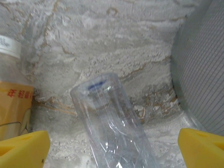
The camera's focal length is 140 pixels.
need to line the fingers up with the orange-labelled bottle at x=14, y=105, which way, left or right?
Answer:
Left.
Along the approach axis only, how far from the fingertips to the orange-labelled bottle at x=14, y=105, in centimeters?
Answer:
2.9 cm.
